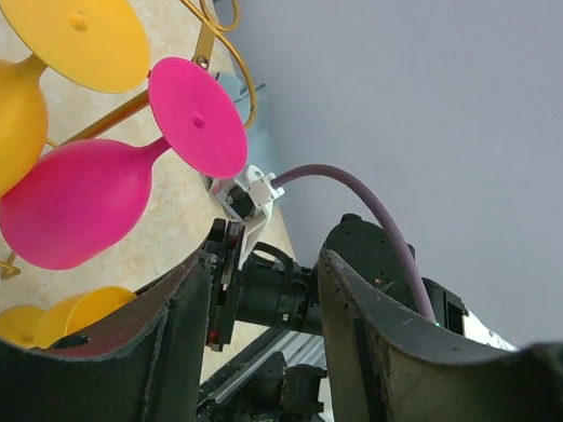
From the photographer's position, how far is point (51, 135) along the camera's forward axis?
51.5 cm

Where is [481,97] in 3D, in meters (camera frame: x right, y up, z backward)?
(0.329, 0.187, -0.703)

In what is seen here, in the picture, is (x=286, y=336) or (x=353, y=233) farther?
(x=286, y=336)

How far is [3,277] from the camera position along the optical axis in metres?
0.432

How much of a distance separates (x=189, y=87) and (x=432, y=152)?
610mm

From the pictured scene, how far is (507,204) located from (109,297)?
63.7cm

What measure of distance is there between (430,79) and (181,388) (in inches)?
29.27

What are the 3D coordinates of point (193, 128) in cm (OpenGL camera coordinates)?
(-4.8, 4.5, -23.1)

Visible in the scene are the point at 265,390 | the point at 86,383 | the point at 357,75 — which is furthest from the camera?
the point at 357,75

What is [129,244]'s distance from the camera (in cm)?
57.5

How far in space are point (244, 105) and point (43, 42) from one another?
0.657 metres

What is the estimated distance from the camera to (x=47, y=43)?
0.164 m

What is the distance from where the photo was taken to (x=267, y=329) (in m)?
0.784

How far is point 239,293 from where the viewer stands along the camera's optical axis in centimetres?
33.2

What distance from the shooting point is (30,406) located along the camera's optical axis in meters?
0.044

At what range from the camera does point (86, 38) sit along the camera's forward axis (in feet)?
0.608

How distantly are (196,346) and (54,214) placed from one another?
0.612ft

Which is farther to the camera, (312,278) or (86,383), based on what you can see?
(312,278)

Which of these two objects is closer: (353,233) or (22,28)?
(22,28)

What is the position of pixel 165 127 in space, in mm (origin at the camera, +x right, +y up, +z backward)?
(-58, 42, -209)

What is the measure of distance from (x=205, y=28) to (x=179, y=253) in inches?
16.79

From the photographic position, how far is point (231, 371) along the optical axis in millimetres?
685

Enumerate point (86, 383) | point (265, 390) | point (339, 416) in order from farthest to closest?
point (265, 390), point (339, 416), point (86, 383)
